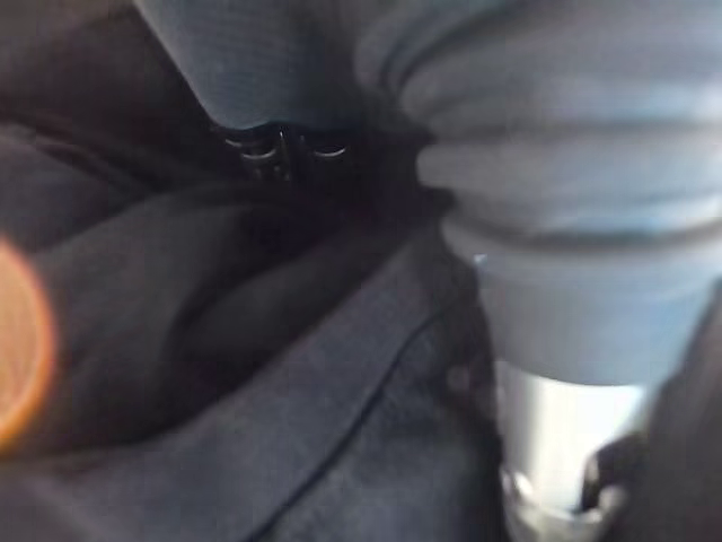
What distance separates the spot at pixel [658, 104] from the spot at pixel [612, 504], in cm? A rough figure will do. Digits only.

6

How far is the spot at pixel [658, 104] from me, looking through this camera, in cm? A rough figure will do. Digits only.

3

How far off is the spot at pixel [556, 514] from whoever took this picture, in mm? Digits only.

60

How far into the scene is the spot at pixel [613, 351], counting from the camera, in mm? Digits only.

82

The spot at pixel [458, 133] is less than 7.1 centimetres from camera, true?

yes

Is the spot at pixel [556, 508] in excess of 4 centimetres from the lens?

yes

